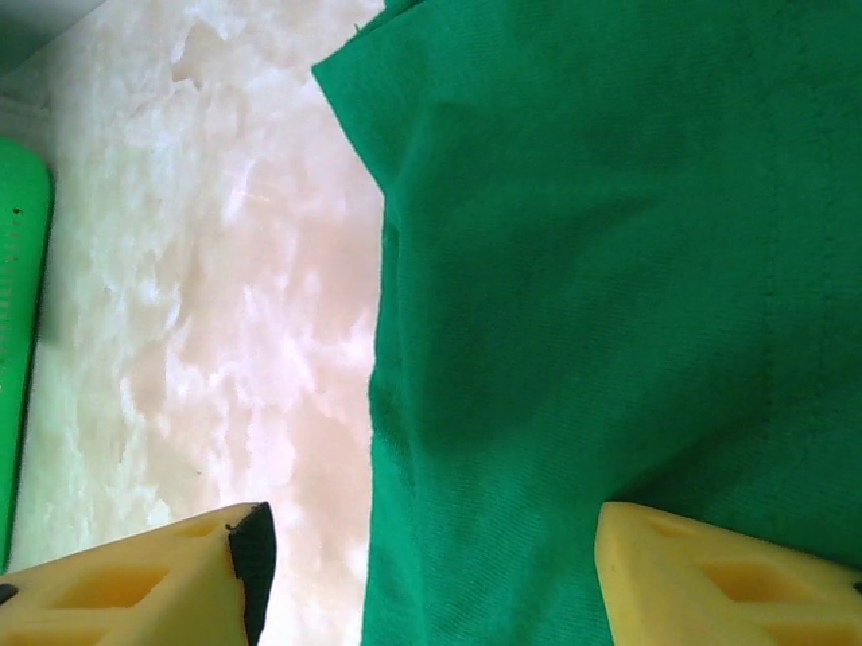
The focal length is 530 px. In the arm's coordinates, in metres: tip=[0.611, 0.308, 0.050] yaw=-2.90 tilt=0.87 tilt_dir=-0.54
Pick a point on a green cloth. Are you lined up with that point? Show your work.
Green cloth: at (621, 182)
Spot straight below the gripper: (495, 509)
Gap right in the image ≈ 0.029 m
Gap up in the image ≈ 0.062 m
Image right, in the arm's axes = (cos(yaw), sin(yaw)) = (cos(-2.90), sin(-2.90)) = (-0.971, -0.239)
Image up, in the arm's axes = (-sin(yaw), cos(yaw)) = (0.239, -0.971)
Move = gap right * image right + gap up * image up = 0.029 * (-0.971, -0.239) + 0.062 * (0.239, -0.971) = (-0.013, -0.067) m
Target = tip + move = (0.611, 0.308) + (-0.013, -0.067) = (0.598, 0.241) m
Distance to move = sqrt((-0.013)^2 + (-0.067)^2) = 0.068 m
Lined up (within 0.02 m)? 0.068 >= 0.02, so no
